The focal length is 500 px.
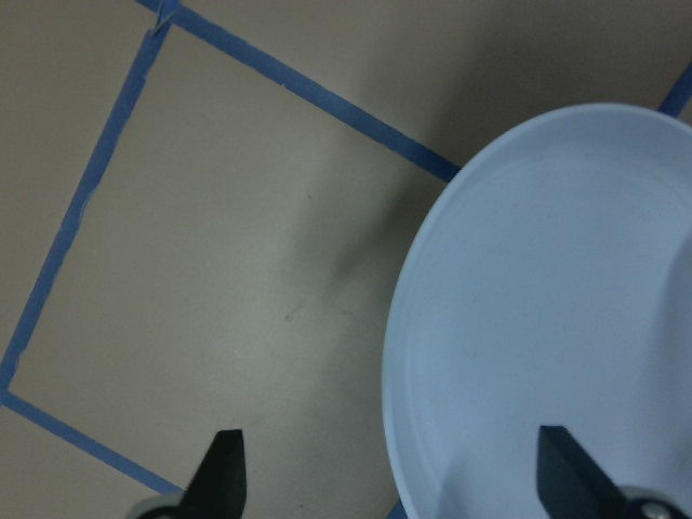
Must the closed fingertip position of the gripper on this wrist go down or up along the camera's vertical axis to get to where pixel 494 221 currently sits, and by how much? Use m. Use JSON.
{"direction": "up", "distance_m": 0.074}

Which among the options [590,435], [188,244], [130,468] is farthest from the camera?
[130,468]

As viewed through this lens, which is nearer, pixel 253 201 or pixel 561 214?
pixel 561 214

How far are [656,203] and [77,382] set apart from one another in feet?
1.008

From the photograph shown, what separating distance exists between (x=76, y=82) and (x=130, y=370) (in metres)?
0.154

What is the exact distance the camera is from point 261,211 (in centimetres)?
25.8

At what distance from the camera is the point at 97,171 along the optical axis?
26.1 cm

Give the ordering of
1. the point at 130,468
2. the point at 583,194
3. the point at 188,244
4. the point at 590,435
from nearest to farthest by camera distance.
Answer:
the point at 583,194 → the point at 590,435 → the point at 188,244 → the point at 130,468

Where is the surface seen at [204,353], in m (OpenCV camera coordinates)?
(-0.079, 0.050, 0.274)

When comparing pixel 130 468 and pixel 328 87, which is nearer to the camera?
pixel 328 87

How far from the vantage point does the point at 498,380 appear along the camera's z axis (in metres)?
0.227

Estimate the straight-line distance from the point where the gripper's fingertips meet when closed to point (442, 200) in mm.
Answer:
80

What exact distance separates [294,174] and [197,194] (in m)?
0.052

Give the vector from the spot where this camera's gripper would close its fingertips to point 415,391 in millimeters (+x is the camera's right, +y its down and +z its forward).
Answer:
(16, -2, 52)

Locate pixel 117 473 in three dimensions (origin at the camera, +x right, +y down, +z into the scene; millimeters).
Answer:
(-135, 123, 291)

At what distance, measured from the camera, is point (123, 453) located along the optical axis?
0.288 meters

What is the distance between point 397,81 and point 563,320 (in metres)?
0.136

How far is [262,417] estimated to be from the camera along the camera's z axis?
0.279 meters

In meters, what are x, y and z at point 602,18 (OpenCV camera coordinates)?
(0.117, -0.112, 0.231)

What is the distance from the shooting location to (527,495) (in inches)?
8.95

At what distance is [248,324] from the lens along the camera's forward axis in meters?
0.270

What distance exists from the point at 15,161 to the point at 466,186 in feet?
0.770

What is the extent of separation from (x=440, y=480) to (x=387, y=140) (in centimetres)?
15.8

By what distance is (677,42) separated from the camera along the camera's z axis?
23.1 cm

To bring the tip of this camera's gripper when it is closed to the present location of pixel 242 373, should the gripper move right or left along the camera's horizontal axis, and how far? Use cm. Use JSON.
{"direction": "left", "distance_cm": 7.1}

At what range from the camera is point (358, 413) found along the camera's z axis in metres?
0.274

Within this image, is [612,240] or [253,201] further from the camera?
[253,201]
